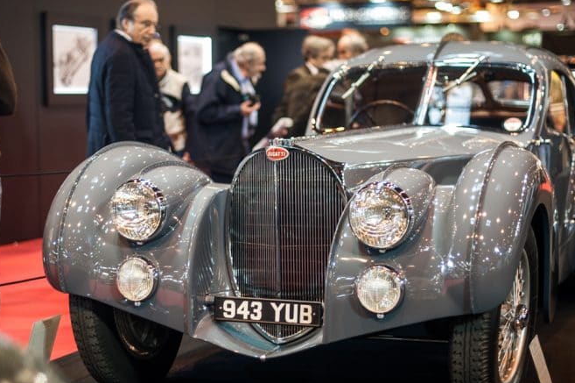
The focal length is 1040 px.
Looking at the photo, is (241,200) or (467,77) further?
(467,77)

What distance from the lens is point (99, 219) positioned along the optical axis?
4.63 m

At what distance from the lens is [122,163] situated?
4841 mm

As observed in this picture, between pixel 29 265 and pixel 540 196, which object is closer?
pixel 540 196

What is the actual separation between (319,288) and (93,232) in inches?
40.7

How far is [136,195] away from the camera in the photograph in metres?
4.55

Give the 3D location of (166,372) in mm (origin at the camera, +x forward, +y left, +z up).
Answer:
(5027, 588, -881)

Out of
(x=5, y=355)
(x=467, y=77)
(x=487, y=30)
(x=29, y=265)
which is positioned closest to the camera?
(x=5, y=355)

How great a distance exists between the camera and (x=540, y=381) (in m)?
4.22

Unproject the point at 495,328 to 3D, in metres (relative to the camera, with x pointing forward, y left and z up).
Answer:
(4.19, -0.84, -0.55)

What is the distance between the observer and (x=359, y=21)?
89.0 feet

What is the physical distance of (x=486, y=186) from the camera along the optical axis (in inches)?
169

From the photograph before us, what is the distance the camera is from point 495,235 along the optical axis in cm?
413

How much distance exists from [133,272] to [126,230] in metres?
0.19

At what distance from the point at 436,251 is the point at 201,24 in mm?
9081

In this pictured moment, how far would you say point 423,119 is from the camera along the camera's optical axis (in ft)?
19.8

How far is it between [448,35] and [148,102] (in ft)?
7.04

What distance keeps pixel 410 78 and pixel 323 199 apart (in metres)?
1.89

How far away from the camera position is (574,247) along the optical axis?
20.1 feet

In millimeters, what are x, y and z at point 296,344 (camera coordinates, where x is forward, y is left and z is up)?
(4372, -37, -646)

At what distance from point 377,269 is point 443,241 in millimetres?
284

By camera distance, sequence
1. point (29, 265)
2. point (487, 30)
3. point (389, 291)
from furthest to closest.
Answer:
point (487, 30) → point (29, 265) → point (389, 291)

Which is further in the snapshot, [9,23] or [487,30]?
[487,30]
